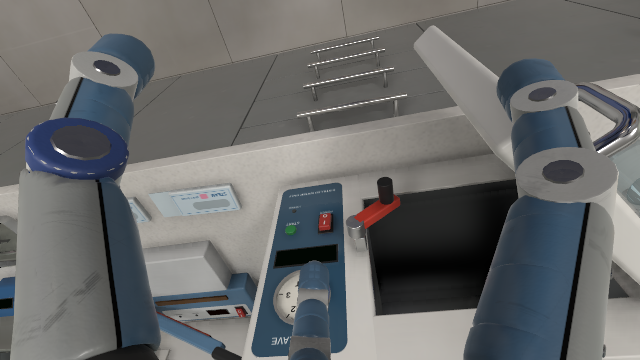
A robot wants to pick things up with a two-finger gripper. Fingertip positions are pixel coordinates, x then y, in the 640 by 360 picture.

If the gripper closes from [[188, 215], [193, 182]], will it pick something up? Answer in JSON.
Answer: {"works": true}

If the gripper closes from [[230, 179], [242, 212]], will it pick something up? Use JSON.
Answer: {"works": false, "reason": "off_balance"}

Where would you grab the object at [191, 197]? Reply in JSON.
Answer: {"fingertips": [[182, 182], [209, 215]]}

